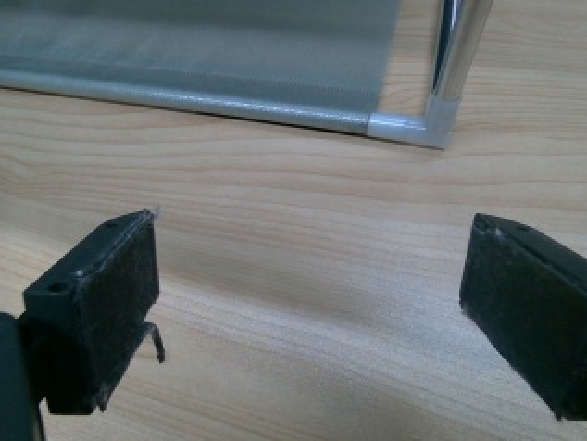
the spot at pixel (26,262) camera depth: 16.5 cm
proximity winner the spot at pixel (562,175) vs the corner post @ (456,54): The corner post @ (456,54)
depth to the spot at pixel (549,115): 19.5 cm
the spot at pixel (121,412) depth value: 13.1 cm
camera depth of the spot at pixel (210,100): 20.4 cm
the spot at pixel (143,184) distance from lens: 18.5 cm
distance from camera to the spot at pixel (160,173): 18.8 cm
